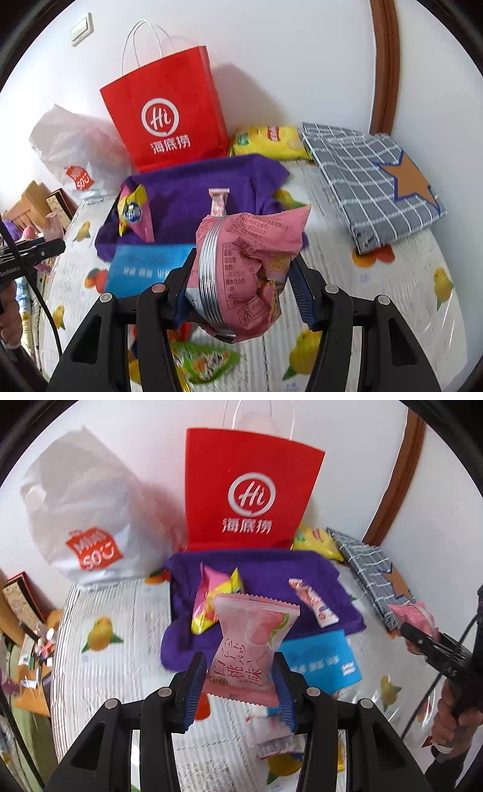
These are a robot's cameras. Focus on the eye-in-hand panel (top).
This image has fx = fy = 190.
**How far off is the blue tissue pack at (145, 268) from the yellow-pink snack bag at (132, 210)?
A. 0.059 meters
B. 0.129 meters**
B. 0.129 meters

**Depth estimate for the blue tissue pack at (145, 268), please.
A. 0.520 meters
B. 0.200 meters
C. 0.124 meters
D. 0.322 meters**
B. 0.200 meters

**What's the z-distance of the crumpled dark pink snack bag at (244, 271) from the camera?
A. 0.025 meters
B. 0.082 meters
C. 0.045 meters**
B. 0.082 meters

**Is the yellow-pink snack bag at (132, 210) or is the yellow chip bag at (268, 141) the farther one from the camera?
A. the yellow-pink snack bag
B. the yellow chip bag**
B. the yellow chip bag

**what's the real distance the purple towel at (187, 187) to point (315, 88)
A. 0.405 meters
B. 1.968 meters
C. 0.686 meters
D. 1.161 meters**
A. 0.405 meters

**Which is closest to the camera between the purple towel at (187, 187) and the slim pink bar at (218, 200)?
A. the slim pink bar
B. the purple towel**
A. the slim pink bar

